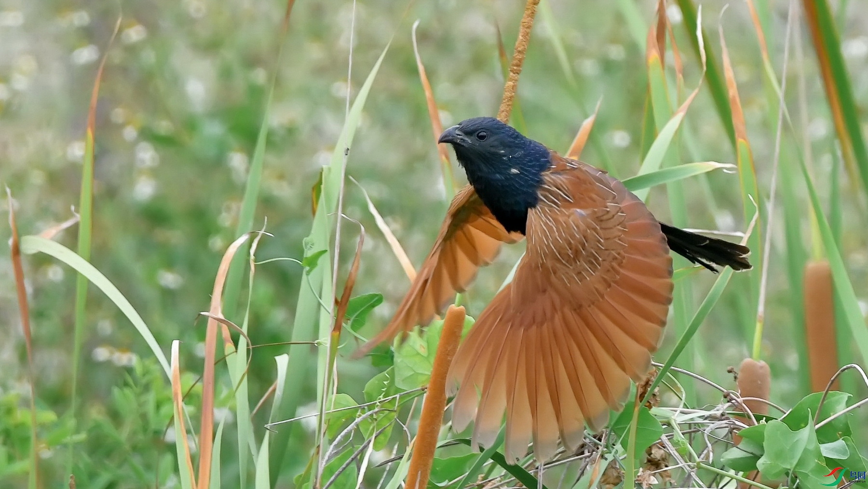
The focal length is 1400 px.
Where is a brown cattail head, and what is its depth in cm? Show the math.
Position in the image: (820, 324)
Endpoints: (817, 260), (822, 390)
Apparent size = sqrt((822 - 817)^2 + (390 - 260)^2) = 130 px
Actual size: about 8.5 cm
Depth = focal length * actual size / apparent size = 1400 * 8.5 / 130 = 91.5 cm
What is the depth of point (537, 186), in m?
0.979
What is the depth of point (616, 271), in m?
0.870
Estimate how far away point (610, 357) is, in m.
0.819
